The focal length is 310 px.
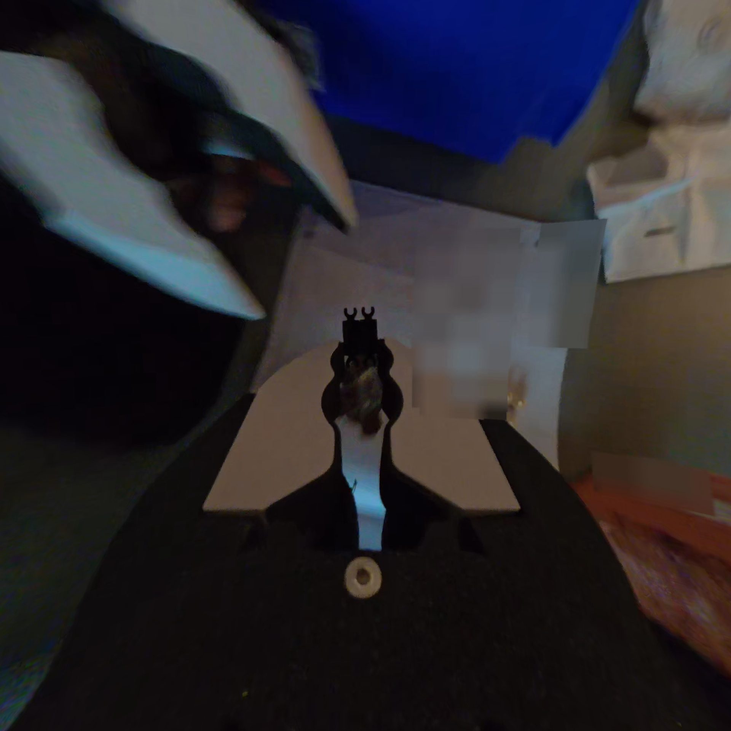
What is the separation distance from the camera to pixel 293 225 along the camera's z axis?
0.189 metres

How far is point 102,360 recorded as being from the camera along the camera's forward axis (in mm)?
165

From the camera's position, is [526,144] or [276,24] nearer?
[276,24]

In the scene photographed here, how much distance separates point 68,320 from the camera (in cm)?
16.5

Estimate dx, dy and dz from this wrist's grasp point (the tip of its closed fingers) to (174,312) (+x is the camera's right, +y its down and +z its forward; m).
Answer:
(-0.105, -0.019, 0.027)

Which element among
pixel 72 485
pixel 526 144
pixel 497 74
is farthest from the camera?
pixel 526 144

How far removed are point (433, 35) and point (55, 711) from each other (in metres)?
0.215

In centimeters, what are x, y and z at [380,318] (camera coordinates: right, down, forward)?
(0.9, -2.8, 18.5)

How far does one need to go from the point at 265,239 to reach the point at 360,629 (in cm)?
19.4

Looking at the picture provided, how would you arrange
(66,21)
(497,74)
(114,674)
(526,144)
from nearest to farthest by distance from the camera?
(114,674) → (66,21) → (497,74) → (526,144)

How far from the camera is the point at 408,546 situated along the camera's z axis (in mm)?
172

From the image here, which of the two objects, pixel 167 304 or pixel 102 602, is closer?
pixel 102 602

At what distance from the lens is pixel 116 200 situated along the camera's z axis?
0.083m

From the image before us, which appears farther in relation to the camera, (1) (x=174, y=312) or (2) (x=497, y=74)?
(1) (x=174, y=312)

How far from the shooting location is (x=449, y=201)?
194mm

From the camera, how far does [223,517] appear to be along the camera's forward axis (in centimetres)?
6.2

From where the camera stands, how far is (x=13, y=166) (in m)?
0.078

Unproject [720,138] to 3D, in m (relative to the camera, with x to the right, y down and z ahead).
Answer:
(0.221, -0.142, 0.191)

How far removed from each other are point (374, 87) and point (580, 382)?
203 mm

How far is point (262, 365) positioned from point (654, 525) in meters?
0.196

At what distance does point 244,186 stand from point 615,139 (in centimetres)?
23.8

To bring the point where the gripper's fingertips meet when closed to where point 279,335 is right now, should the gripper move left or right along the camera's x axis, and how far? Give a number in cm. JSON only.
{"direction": "left", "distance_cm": 5.0}

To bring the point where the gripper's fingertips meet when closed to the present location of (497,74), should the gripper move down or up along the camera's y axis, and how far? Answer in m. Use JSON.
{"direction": "up", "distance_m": 0.119}

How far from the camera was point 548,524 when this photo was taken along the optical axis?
0.060m

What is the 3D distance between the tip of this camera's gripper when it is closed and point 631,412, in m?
0.172

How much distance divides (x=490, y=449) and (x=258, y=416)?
62mm

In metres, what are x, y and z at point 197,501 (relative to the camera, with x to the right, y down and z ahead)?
(-0.035, 0.029, 0.064)
